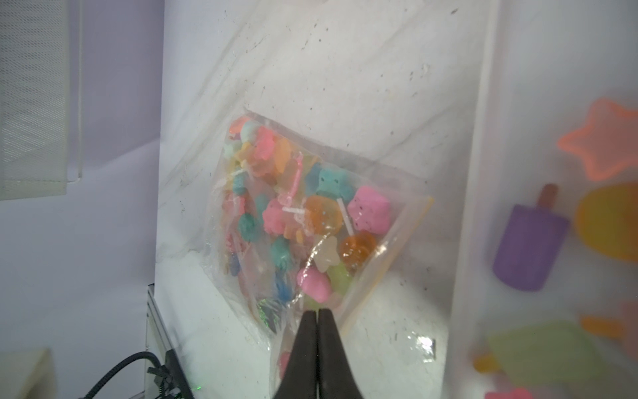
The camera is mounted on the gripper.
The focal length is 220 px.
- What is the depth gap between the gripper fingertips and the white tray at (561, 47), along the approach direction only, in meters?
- 0.023 m
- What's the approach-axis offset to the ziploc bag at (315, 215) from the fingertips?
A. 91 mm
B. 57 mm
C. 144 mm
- B.
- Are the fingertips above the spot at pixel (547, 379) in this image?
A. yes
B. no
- A.
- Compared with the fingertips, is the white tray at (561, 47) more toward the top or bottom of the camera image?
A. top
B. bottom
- A.
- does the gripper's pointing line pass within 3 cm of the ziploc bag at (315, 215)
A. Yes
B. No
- A.
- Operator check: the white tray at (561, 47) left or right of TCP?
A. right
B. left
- A.
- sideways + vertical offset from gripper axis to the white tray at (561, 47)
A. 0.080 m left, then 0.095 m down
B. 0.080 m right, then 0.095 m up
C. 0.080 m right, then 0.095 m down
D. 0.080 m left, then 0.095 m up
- B.
